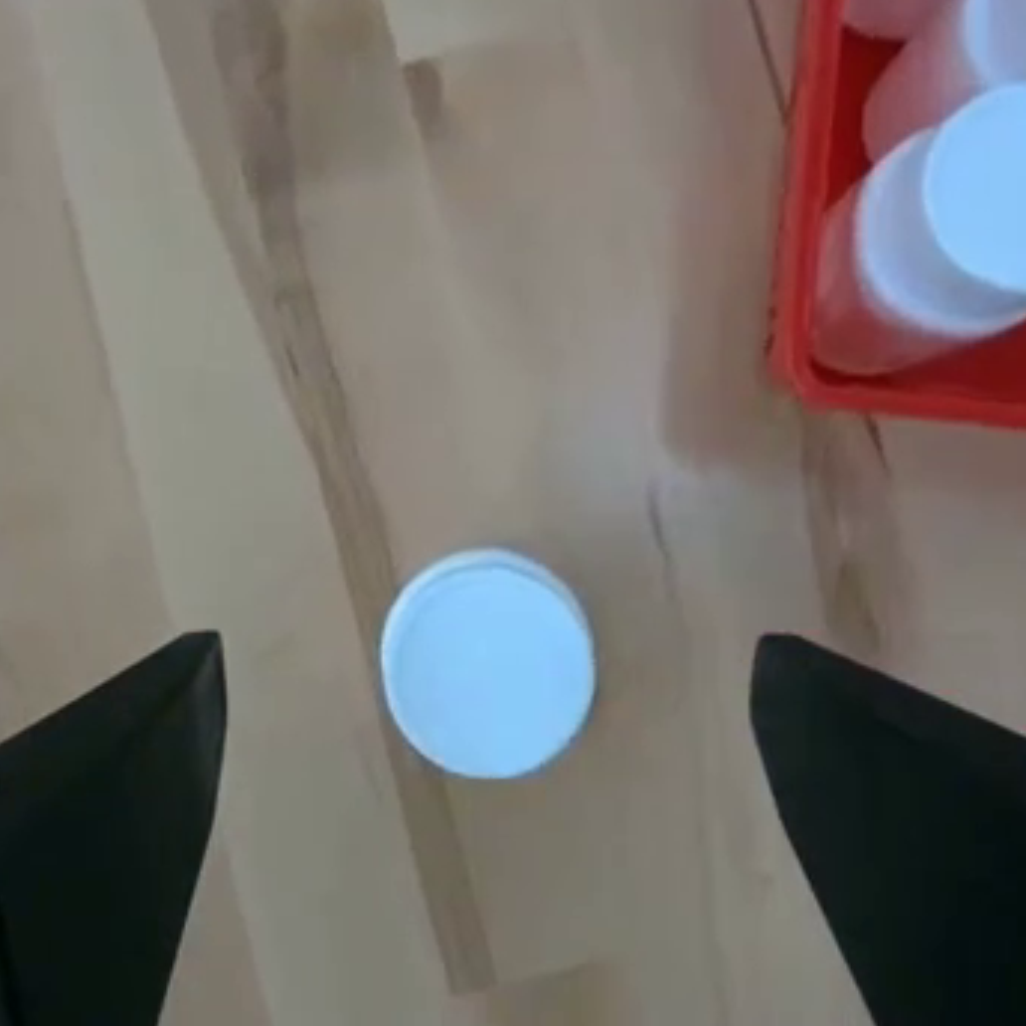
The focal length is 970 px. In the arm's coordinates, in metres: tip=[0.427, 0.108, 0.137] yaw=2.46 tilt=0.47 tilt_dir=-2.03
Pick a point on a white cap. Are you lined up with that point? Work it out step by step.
White cap: at (484, 669)
Going straight down, the gripper lands at: (502, 657)
Error right in the picture ≈ -0.002 m
Error up in the picture ≈ -0.002 m
Picture right, in the arm's axes = (cos(yaw), sin(yaw)) = (cos(2.46), sin(2.46)) = (-0.777, 0.630)
Picture up, in the arm's axes = (-sin(yaw), cos(yaw)) = (-0.630, -0.777)
Move = error right · picture right + error up · picture up = -0.002 · (-0.777, 0.630) + (-0.002) · (-0.630, -0.777) = (0.003, 0.000) m
Goal = tip + move = (0.427, 0.108) + (0.003, 0.000) = (0.430, 0.108) m
Length of the move = √(0.003² + 0.000²) = 0.003 m
Lined up (within 0.02 m)? 0.003 < 0.02, so yes
